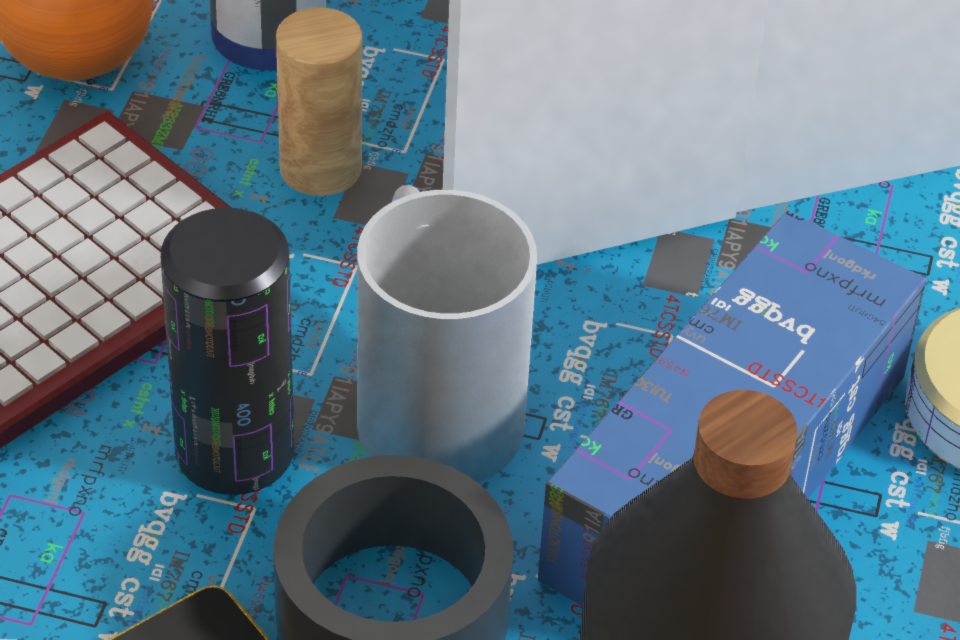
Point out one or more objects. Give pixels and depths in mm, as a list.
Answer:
- mug (438, 359): 1122 mm

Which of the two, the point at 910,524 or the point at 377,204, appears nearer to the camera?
the point at 910,524

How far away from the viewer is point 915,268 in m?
1.289

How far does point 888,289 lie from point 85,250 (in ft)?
1.228

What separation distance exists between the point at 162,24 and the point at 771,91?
335mm

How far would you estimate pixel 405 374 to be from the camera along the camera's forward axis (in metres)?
1.135

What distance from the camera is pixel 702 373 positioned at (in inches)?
45.11

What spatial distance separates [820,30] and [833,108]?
55mm

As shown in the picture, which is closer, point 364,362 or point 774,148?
point 364,362

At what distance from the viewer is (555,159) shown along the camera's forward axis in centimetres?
122.8

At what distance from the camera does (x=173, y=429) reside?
1175 millimetres

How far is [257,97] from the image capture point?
4.442 ft

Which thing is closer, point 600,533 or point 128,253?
point 600,533

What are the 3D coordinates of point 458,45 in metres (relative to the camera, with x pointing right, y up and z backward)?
(-0.009, 0.119, -1.155)

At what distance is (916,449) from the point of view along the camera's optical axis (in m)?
1.211

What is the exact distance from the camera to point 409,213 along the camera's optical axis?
115.6 centimetres

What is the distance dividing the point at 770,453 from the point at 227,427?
1.287 ft

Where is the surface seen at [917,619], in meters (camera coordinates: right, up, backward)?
(0.188, -0.129, -1.146)
